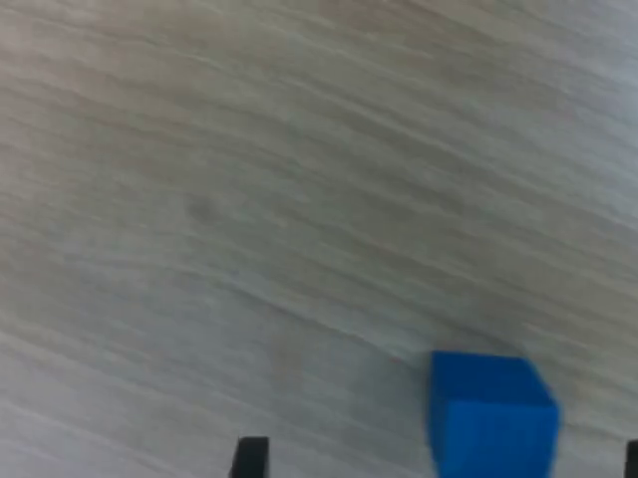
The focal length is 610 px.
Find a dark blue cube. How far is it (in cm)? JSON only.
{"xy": [494, 415], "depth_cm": 14.0}
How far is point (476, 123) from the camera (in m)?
0.145
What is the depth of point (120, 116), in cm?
15.0
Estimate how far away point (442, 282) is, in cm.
15.7
